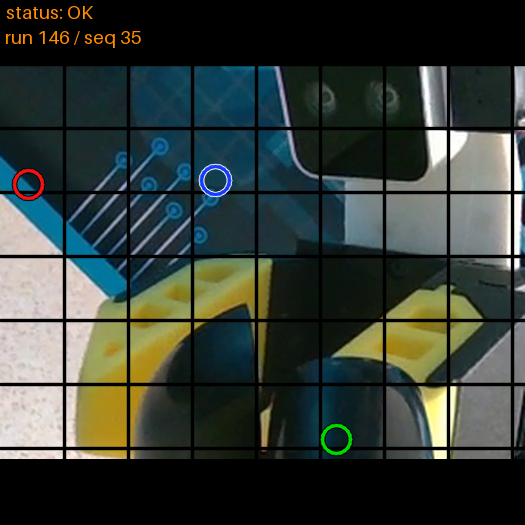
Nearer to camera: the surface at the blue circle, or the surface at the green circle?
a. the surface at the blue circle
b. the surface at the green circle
b
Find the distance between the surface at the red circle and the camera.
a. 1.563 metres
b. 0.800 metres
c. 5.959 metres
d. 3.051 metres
b
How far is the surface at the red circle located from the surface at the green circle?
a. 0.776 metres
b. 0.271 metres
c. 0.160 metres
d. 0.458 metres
a
